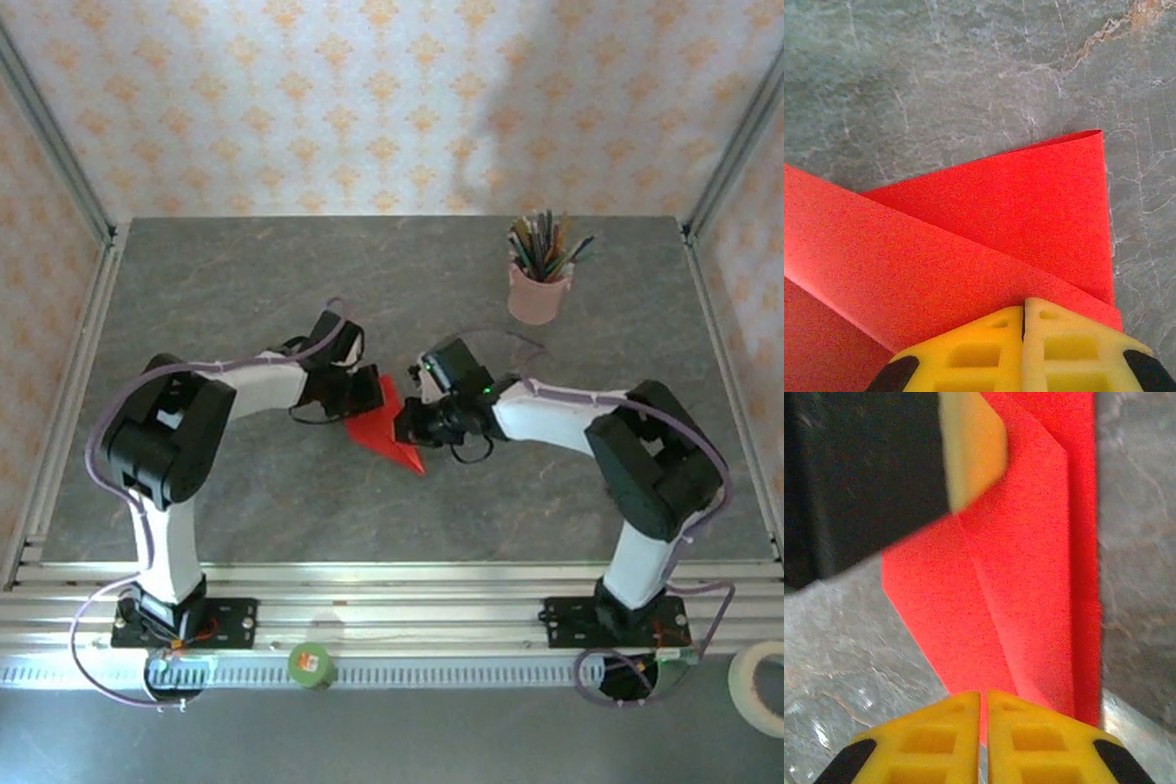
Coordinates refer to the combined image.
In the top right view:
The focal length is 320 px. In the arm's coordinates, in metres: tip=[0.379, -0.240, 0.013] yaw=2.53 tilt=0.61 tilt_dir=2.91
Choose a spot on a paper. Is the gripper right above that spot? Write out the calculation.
Paper: pixel (970, 237)
Spot straight below the gripper: (1026, 314)
Gap right in the image ≈ -0.016 m
Gap up in the image ≈ 0.028 m
Image right, in the arm's axes = (cos(yaw), sin(yaw)) = (cos(2.53), sin(2.53)) = (-0.819, 0.574)
Image up, in the arm's axes = (-sin(yaw), cos(yaw)) = (-0.574, -0.819)
Move = gap right * image right + gap up * image up = -0.016 * (-0.819, 0.574) + 0.028 * (-0.574, -0.819) = (-0.003, -0.032) m
New position = tip + move = (0.379, -0.240) + (-0.003, -0.032) = (0.376, -0.272) m
Distance to move = sqrt((-0.003)^2 + (-0.032)^2) = 0.032 m
Lined up (within 0.02 m)? 0.032 >= 0.02, so no
